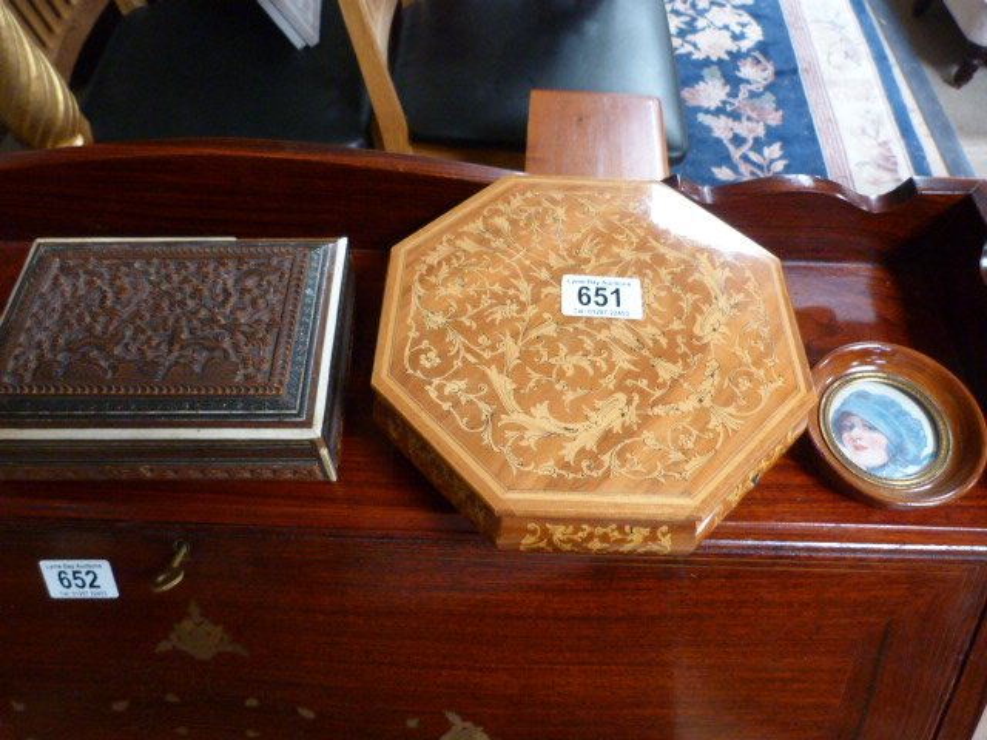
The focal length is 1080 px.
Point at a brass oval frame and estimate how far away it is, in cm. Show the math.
Pixel: (916, 398)
Opposite edges: (824, 392), (947, 460)
Size in the image = √((947 − 824)² + (460 − 392)²) = 141 px
True size ≈ 7.3 cm
Distance = focal length × true size / size in the image = 1080 × 7.3 / 141 = 55.9 cm
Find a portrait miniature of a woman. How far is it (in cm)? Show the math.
Pixel: (881, 435)
Opposite edges: (839, 404), (924, 466)
Size in the image = √((924 − 839)² + (466 − 404)²) = 105 px
True size ≈ 5.4 cm
Distance = focal length × true size / size in the image = 1080 × 5.4 / 105 = 55.5 cm
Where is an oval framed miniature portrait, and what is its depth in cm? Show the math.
Pixel: (885, 429)
Opposite edges: (825, 395), (944, 463)
Size in the image = √((944 − 825)² + (463 − 395)²) = 137 px
True size ≈ 7.1 cm
Distance = focal length × true size / size in the image = 1080 × 7.1 / 137 = 56.0 cm
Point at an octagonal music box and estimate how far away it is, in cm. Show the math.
Pixel: (589, 364)
Opposite edges: (383, 324), (811, 407)
Size in the image = √((811 − 383)² + (407 − 324)²) = 436 px
True size ≈ 21.1 cm
Distance = focal length × true size / size in the image = 1080 × 21.1 / 436 = 52.3 cm
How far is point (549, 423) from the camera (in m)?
0.502
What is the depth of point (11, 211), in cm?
63.3
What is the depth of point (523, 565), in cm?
55.6
